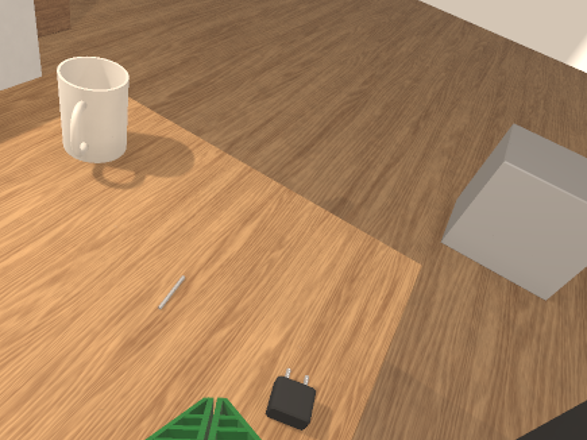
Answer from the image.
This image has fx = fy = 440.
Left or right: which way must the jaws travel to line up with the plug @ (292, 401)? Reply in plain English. The side of the gripper that the plug @ (292, 401) is on is the right.
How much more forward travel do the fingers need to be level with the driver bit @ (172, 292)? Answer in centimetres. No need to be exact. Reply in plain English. The axial distance from the jaws to the driver bit @ (172, 292) is 34 cm.
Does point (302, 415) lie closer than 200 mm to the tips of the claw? No
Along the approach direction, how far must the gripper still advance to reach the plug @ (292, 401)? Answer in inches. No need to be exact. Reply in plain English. The along-axis distance from the fingertips to the plug @ (292, 401) works out to 10 in.
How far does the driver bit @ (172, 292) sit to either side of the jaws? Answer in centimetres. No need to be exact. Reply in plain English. The side offset from the fingertips to the driver bit @ (172, 292) works out to 8 cm to the left.
